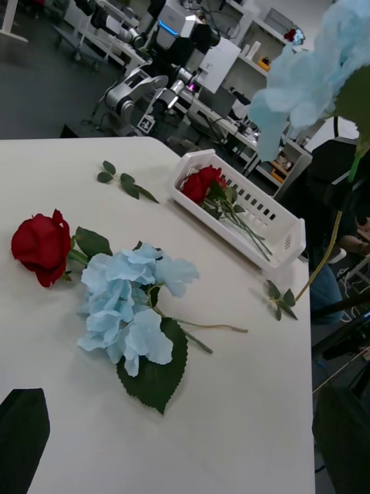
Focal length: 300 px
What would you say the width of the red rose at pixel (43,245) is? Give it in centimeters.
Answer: approximately 7.1 centimeters
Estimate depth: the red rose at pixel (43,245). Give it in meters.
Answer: approximately 0.355 meters
